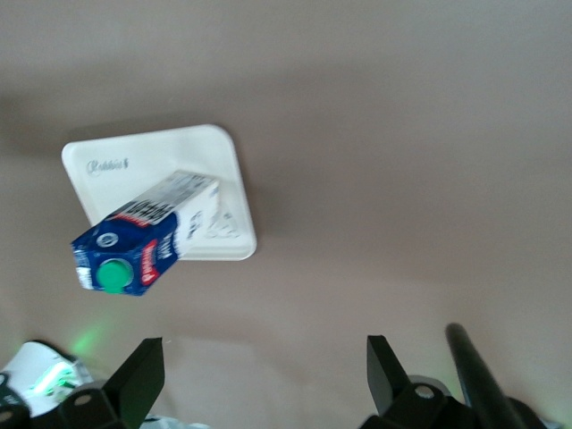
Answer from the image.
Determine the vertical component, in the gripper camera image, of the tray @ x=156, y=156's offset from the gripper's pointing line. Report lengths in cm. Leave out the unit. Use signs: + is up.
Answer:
11
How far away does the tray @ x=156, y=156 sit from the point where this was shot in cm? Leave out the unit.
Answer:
52
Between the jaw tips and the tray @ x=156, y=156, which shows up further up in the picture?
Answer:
the tray @ x=156, y=156
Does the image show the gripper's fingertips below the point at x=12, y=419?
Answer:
no
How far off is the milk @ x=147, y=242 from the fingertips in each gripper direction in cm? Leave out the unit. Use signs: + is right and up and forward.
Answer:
(-14, 1, 21)
